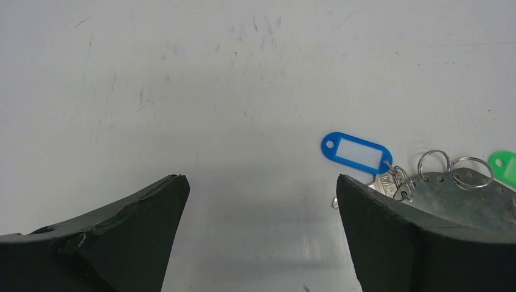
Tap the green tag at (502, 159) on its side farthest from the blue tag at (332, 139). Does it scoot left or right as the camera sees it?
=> left
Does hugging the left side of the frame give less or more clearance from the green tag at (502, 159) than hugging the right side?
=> more
